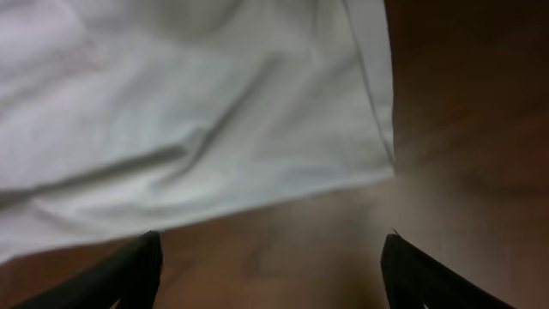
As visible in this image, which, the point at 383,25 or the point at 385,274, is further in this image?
the point at 383,25

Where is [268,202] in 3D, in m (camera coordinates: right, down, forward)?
(-0.003, 0.034, 0.190)

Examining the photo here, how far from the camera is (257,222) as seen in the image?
20.2 centimetres

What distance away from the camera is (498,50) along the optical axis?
123 mm

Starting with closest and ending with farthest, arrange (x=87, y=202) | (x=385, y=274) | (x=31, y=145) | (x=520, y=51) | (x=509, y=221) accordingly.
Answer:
(x=385, y=274), (x=520, y=51), (x=509, y=221), (x=31, y=145), (x=87, y=202)

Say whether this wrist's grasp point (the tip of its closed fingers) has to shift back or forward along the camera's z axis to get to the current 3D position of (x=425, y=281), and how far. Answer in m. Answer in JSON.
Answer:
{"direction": "back", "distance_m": 0.026}

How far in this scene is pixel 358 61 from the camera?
0.438 ft

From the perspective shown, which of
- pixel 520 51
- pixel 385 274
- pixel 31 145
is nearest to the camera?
pixel 385 274

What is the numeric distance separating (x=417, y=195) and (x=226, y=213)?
5.01 inches

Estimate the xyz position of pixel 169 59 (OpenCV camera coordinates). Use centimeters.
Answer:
(-5.4, -4.9, 14.6)

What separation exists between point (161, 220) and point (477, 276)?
0.782ft

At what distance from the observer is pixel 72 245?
0.25 metres

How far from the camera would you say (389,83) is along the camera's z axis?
0.449ft

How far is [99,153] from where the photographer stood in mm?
188

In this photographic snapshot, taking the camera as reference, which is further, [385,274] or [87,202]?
[87,202]

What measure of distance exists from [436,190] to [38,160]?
272 millimetres

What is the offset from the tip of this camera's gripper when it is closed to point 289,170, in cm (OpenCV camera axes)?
(1.1, -2.4, 7.8)

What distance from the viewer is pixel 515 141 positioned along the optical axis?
0.470 ft

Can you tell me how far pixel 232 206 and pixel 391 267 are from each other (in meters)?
0.13

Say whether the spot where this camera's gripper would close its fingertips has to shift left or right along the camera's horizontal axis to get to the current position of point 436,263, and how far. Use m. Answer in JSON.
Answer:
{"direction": "right", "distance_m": 0.043}

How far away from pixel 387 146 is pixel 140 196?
17.3 centimetres

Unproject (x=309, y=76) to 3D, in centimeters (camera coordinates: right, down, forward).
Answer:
(1.9, -3.9, 14.1)

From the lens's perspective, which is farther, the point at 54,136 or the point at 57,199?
the point at 57,199

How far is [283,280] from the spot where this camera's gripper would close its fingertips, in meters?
0.16

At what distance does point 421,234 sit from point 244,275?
144 millimetres

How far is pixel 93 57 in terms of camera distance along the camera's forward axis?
0.15 metres

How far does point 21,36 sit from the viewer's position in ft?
0.50
